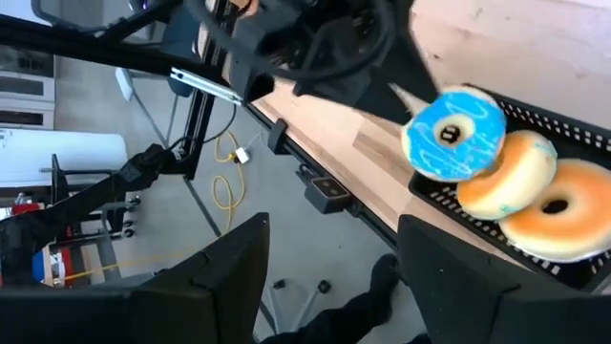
### Which half, top or bottom, does the donut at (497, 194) occupy after the frame is given a three-quarter turn anticlockwise?
bottom

### Hand placement for shoving the donut away from the gripper: left or right side of it, from the camera's view?
left

